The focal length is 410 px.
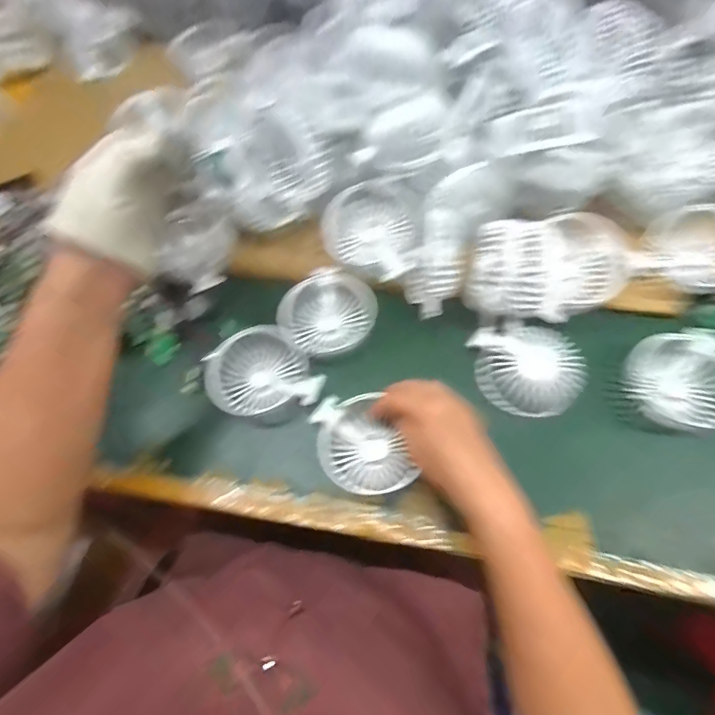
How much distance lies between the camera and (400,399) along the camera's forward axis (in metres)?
0.35

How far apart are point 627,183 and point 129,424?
559 mm

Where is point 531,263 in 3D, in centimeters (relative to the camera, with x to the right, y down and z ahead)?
(15.3, -8.3, 36.3)

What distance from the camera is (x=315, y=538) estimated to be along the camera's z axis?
1.525 ft

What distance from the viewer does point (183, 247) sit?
1.356ft

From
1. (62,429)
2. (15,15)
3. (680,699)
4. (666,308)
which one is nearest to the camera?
(62,429)

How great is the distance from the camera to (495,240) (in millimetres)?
376

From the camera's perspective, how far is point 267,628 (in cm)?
27.3

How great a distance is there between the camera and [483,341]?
408 mm

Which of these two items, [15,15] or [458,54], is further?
[15,15]

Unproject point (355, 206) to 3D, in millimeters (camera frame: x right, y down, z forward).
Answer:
(-2, -163, 444)

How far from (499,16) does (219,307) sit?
0.44 meters

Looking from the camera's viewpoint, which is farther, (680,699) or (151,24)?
(680,699)

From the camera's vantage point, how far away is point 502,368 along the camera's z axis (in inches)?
15.15

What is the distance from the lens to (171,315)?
17.03 inches

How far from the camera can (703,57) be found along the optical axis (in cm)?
46.7

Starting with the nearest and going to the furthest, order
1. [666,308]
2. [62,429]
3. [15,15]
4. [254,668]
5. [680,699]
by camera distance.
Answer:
[254,668]
[62,429]
[666,308]
[15,15]
[680,699]

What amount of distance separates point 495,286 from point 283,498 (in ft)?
0.88

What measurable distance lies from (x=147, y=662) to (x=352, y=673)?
0.12 metres

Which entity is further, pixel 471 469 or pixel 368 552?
pixel 368 552

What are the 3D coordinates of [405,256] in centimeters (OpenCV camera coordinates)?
(4.9, -10.4, 42.3)

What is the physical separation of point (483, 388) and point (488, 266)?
11.6 centimetres

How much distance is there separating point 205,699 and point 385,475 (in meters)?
0.20
